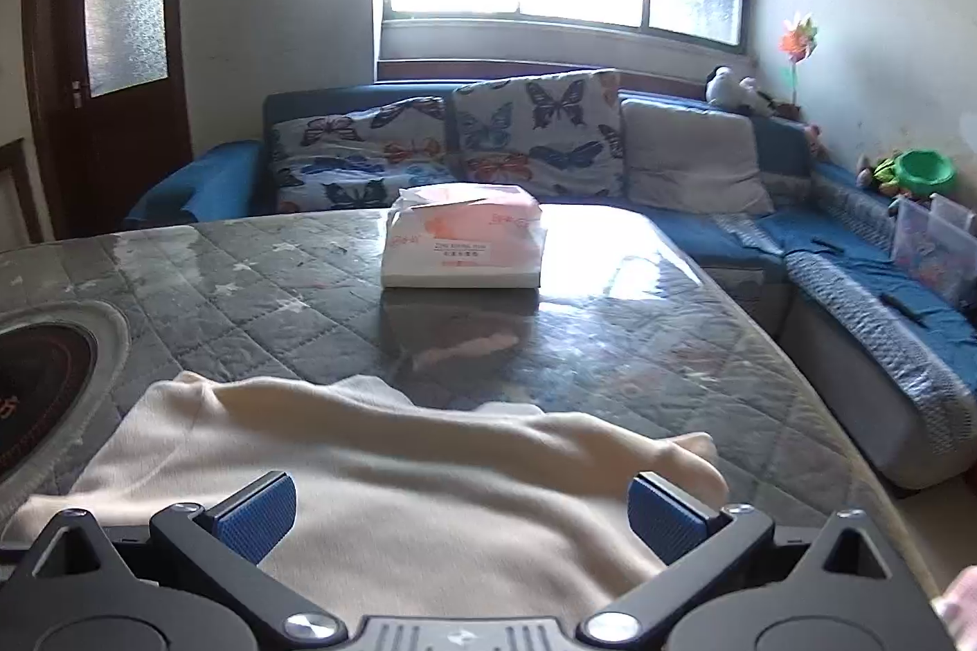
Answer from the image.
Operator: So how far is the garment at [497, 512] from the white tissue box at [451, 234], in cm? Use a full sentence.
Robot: The direct distance between the garment at [497, 512] and the white tissue box at [451, 234] works out to 23.3 cm.
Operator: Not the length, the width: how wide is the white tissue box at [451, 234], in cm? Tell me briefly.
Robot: The white tissue box at [451, 234] is roughly 11.5 cm across.
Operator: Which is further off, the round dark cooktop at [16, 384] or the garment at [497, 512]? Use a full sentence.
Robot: Seen from the camera, of the round dark cooktop at [16, 384] and the garment at [497, 512] the further one is the round dark cooktop.
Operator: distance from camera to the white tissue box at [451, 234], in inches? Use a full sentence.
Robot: Measured from the camera, the white tissue box at [451, 234] is 14.5 in away.
